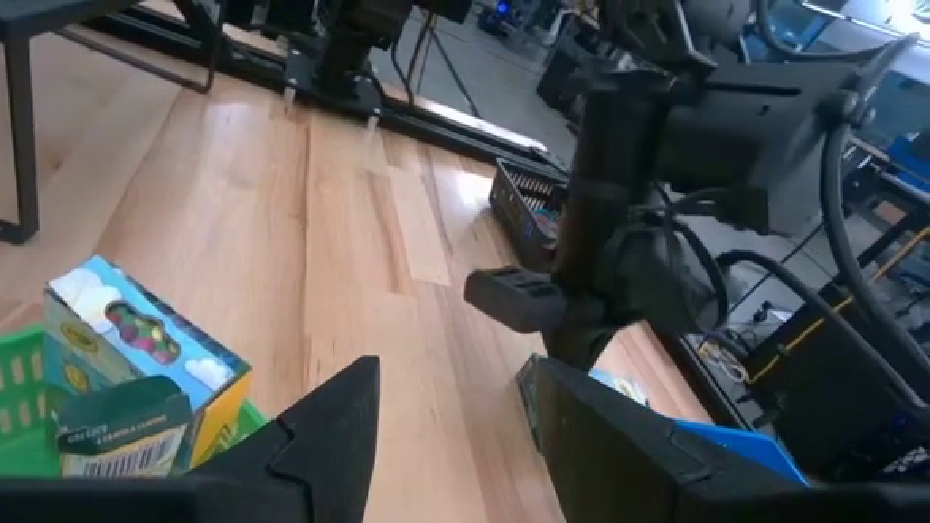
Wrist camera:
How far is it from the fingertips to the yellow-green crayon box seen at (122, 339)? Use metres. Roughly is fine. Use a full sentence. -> The Euclidean distance from the gripper fingertips to the yellow-green crayon box seen at (122, 339) is 0.13 meters.
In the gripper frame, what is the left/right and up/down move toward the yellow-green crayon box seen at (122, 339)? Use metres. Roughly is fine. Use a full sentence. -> The alignment correction needed for the yellow-green crayon box seen at (122, 339) in the gripper's frame is 0.11 meters left and 0.02 meters down.
